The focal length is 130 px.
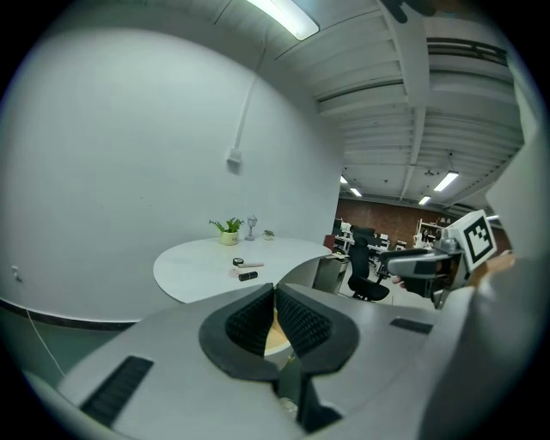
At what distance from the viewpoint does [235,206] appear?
37.48 inches

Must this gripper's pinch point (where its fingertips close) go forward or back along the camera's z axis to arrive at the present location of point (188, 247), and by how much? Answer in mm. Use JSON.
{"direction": "forward", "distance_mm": 501}

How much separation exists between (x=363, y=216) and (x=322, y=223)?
4.810 metres

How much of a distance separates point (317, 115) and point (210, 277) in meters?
2.134

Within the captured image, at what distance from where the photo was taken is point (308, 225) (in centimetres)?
168.5

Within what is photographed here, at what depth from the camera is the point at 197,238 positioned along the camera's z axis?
792mm

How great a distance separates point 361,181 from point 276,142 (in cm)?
471.3

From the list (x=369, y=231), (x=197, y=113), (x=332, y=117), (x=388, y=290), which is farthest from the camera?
(x=369, y=231)

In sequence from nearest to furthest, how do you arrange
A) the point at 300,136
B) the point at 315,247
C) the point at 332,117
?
the point at 315,247 < the point at 300,136 < the point at 332,117

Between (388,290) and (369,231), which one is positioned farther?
(369,231)

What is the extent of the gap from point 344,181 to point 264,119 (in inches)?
138.84

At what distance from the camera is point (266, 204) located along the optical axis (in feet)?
3.800

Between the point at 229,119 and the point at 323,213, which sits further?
the point at 323,213

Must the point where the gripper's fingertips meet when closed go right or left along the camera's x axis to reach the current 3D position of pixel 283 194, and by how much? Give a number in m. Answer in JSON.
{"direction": "right", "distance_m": 0.060}

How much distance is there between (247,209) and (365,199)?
6.131 m

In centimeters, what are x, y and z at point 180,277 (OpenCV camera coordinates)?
(-33.1, 19.6, 36.4)

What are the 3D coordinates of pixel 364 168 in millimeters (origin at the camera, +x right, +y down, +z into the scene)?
(2628, -1561, 3261)

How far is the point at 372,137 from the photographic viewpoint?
6.321 ft

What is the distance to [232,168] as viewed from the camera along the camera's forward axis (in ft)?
2.892

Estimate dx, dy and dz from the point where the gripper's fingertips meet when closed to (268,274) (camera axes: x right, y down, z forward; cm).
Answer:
(-4.1, 17.7, 41.5)

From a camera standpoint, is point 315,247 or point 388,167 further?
point 388,167

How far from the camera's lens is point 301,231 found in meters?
1.595

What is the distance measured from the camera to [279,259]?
0.704 metres

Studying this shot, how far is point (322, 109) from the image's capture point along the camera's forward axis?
1440 mm

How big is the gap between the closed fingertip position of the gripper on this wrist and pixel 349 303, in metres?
0.060

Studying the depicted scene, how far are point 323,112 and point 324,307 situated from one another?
2179 mm

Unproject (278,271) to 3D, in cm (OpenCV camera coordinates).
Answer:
(0.8, 23.5, 56.4)
